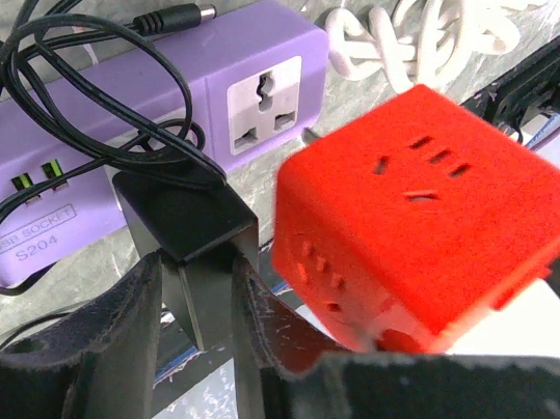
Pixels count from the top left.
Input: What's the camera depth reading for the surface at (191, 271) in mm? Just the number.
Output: 131
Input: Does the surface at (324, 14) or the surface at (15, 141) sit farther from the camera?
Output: surface at (324, 14)
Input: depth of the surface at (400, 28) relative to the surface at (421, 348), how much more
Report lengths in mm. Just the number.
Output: 142
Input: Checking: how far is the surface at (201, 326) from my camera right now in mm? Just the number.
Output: 153
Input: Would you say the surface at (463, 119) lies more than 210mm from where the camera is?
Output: no
